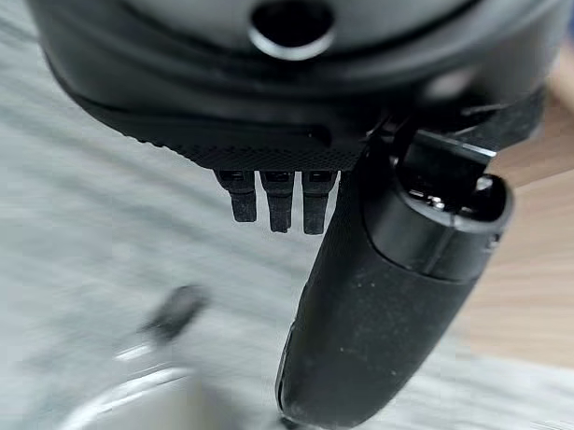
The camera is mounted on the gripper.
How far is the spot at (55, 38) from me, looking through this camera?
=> Depth: 0.047 m.
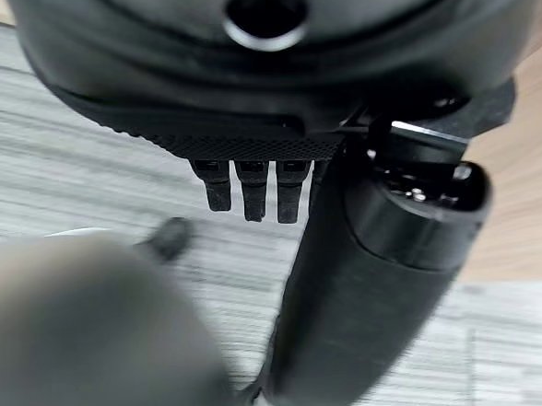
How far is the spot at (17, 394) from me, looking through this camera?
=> Depth: 0.069 m.
